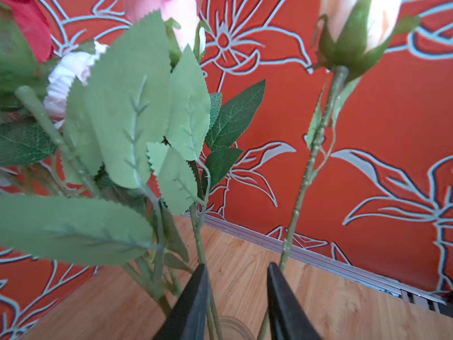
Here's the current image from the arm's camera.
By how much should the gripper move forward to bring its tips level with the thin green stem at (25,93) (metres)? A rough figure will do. The approach depth from the fingertips to the thin green stem at (25,93) is about 0.04m.
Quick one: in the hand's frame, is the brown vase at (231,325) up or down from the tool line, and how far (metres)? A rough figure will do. The gripper's vertical error to the brown vase at (231,325), expressed in its own frame, is 0.32m down.
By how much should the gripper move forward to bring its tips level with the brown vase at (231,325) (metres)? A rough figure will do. The approach depth from the fingertips to the brown vase at (231,325) is about 0.13m.
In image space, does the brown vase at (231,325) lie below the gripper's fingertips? Yes.
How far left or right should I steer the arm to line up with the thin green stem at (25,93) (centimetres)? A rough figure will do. Lining my fingers up with the thin green stem at (25,93) takes a sideways move of 10cm left.
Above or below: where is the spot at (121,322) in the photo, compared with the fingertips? The spot at (121,322) appears below the fingertips in the photo.
